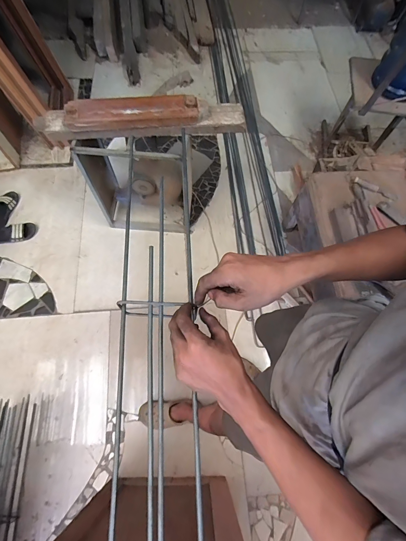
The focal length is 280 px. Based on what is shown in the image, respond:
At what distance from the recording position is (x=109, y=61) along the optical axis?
7.169 ft

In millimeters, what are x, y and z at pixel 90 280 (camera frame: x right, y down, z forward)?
(-618, 57, 1523)

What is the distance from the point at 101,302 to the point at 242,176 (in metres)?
1.167

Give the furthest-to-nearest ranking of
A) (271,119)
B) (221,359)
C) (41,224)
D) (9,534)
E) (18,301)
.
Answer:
(271,119) > (41,224) > (18,301) > (9,534) > (221,359)

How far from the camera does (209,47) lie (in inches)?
91.89

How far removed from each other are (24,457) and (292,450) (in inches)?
56.21

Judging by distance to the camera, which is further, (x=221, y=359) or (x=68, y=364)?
(x=68, y=364)

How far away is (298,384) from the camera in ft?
1.534

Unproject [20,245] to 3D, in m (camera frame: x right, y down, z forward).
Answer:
(-1.044, -0.145, 1.591)

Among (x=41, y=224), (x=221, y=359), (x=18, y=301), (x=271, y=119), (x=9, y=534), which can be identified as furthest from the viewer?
(x=271, y=119)

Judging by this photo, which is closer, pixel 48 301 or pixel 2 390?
pixel 2 390

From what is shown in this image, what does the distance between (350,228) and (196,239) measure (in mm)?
804

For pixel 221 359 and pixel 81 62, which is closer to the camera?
pixel 221 359

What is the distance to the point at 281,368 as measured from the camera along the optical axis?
0.540 meters

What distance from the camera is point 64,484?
1.194 m

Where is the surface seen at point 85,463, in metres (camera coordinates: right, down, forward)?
(-0.526, 0.860, 1.238)

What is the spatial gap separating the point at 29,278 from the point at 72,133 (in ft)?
2.842

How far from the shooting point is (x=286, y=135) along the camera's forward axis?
1.976 meters

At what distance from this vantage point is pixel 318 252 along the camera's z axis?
0.361 m

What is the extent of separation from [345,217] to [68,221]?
150.4 centimetres

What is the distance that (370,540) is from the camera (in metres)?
0.252

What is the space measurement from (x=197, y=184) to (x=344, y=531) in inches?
68.43

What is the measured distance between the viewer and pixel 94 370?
1.361m
